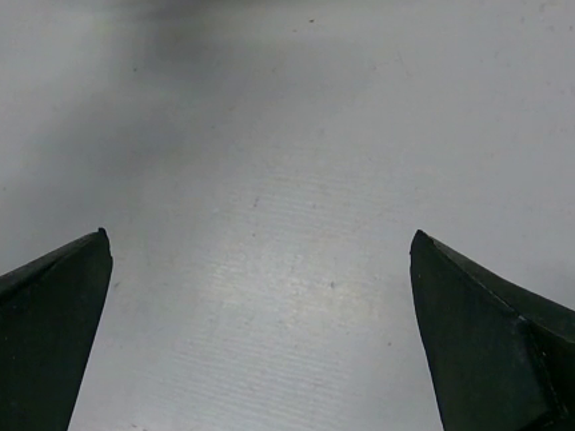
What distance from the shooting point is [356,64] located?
1.159 ft

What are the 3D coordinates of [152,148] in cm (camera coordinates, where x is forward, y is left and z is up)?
(38.2, 9.9, 4.9)

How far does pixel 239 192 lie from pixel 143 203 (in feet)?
0.239

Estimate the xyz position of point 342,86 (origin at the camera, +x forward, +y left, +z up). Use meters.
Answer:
(0.351, -0.037, 0.088)

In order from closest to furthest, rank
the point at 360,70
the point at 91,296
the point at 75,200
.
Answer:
the point at 91,296
the point at 360,70
the point at 75,200

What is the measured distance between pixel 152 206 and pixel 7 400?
0.274 meters

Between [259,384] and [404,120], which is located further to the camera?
[404,120]

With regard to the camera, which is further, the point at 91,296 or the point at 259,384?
the point at 259,384

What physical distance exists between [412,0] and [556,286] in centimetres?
21.2

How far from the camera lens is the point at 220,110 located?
14.78 inches

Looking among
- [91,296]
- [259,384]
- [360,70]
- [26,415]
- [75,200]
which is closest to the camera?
[26,415]

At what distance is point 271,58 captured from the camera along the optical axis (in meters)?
0.379

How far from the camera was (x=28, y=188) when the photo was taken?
40.7 centimetres

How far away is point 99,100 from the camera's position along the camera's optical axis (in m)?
0.418

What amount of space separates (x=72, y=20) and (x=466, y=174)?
379 mm

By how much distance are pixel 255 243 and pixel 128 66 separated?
202 millimetres

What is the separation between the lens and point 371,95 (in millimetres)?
341

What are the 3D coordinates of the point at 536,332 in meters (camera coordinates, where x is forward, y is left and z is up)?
(0.082, -0.038, -0.018)

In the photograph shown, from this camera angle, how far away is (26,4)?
1.652 feet

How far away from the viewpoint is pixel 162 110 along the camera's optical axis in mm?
393

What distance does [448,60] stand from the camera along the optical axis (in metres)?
0.332

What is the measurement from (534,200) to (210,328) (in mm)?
198

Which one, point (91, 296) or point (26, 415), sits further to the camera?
point (91, 296)
